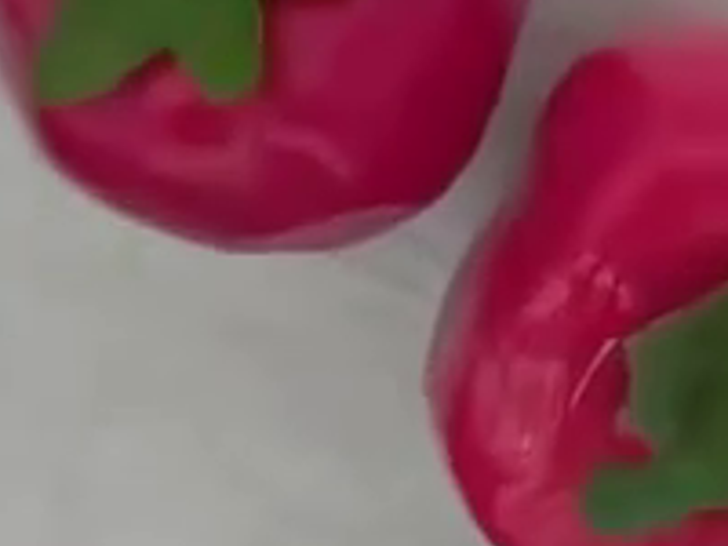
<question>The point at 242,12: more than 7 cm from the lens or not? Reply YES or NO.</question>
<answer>YES</answer>
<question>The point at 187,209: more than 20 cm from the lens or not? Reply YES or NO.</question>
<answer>NO</answer>
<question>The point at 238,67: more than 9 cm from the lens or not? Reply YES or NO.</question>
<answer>YES</answer>
